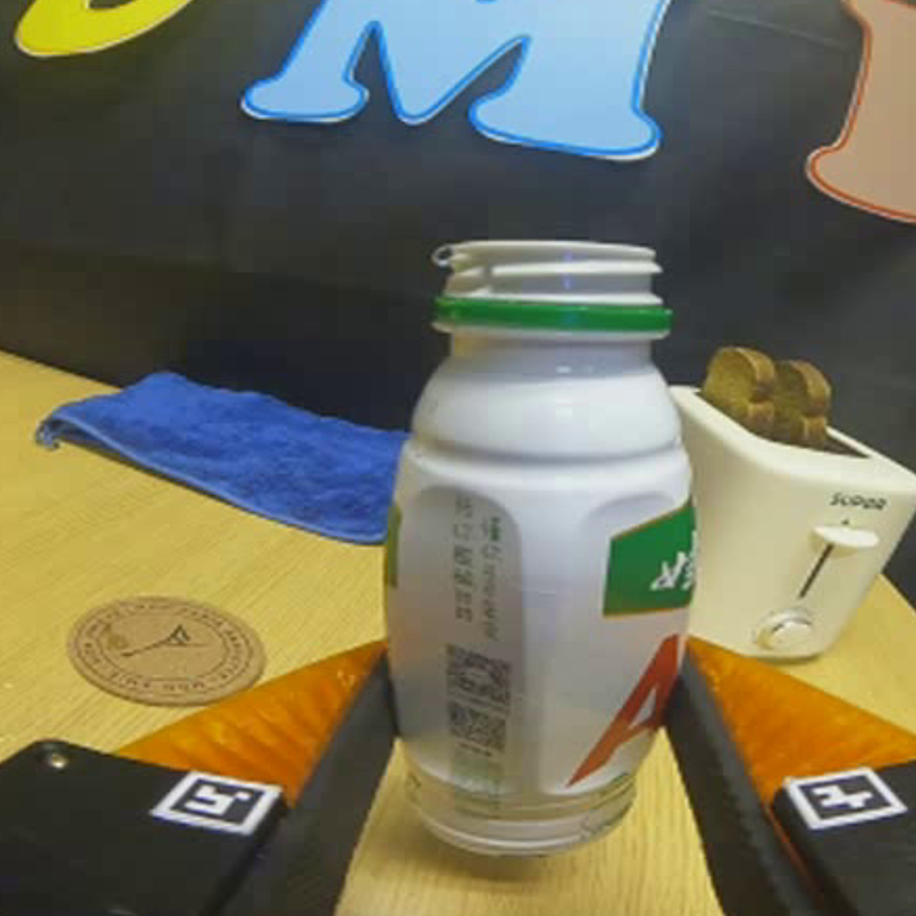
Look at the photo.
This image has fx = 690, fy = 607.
If the bottle at pixel [546, 533] were shoved straight away from the white toaster, which way would it slide in the camera's view, left or right?
left

To place a cup beside the white toaster on the side away from the bottle at pixel [546, 533], should it go left or right of the white toaster in the image?
right

